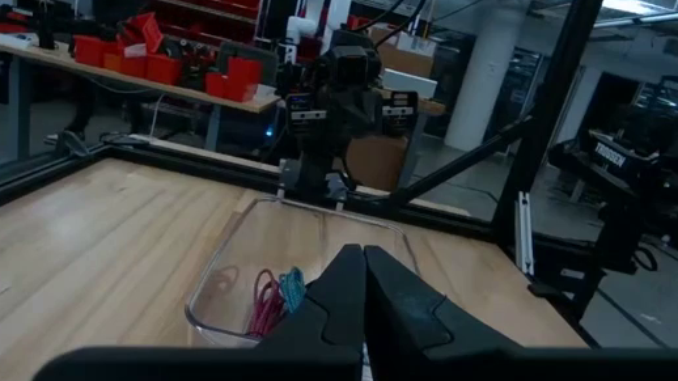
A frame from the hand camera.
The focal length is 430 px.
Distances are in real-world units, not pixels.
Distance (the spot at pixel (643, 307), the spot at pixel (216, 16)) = 4.22 m
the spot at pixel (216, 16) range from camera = 3.84 m
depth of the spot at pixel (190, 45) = 2.17 m
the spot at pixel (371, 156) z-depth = 2.51 m
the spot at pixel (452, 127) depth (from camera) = 5.23 m
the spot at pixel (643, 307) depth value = 3.13 m
